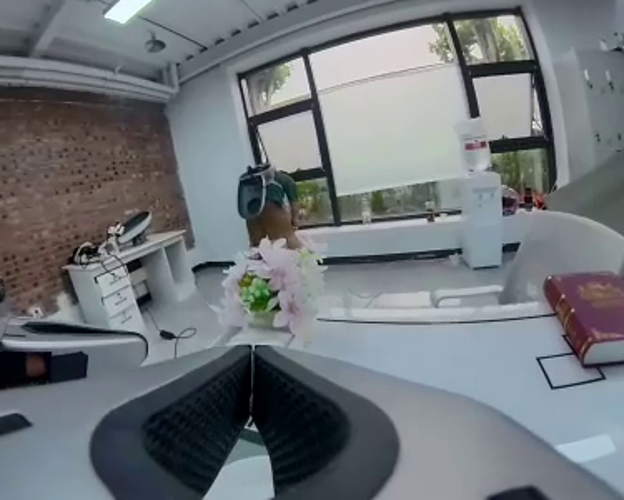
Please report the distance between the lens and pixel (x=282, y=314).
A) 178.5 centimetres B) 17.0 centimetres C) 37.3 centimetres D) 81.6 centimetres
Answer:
C
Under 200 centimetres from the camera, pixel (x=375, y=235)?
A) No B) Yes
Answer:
A
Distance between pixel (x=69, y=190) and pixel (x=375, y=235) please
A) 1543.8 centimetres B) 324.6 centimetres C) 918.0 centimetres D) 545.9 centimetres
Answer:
B
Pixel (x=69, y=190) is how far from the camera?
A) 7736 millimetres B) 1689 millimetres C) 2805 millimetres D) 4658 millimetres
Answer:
B
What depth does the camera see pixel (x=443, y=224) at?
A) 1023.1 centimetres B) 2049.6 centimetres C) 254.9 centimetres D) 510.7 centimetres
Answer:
C
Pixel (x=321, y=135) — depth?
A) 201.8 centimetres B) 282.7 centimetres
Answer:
B
